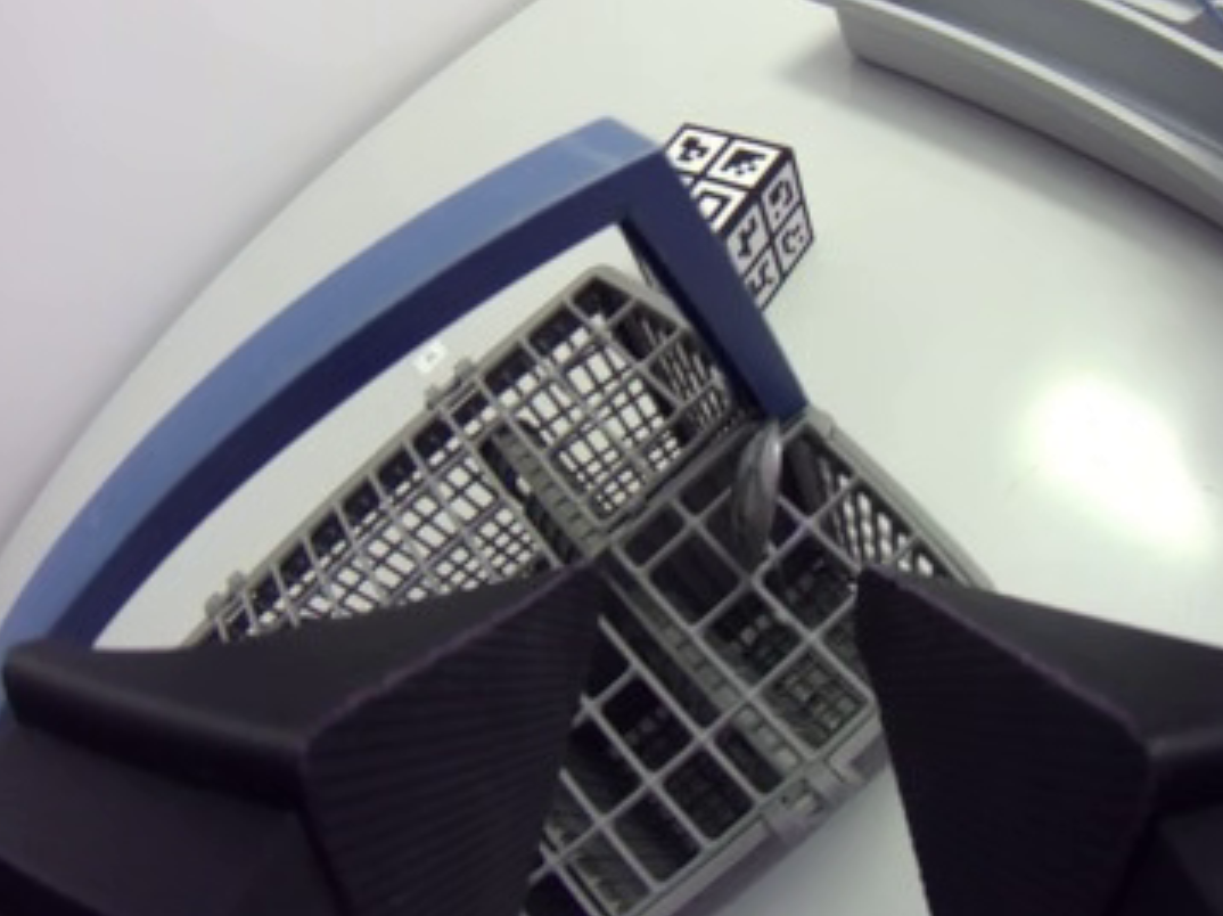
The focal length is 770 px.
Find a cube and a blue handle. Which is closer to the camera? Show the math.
Cube: at (739, 179), depth ≈ 32.0 cm
Blue handle: at (596, 182), depth ≈ 10.8 cm
Compare the depths: 10.8 < 32.0
Closer to the camera: blue handle
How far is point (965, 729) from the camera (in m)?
0.070
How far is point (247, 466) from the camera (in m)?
0.093
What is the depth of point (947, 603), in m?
0.078
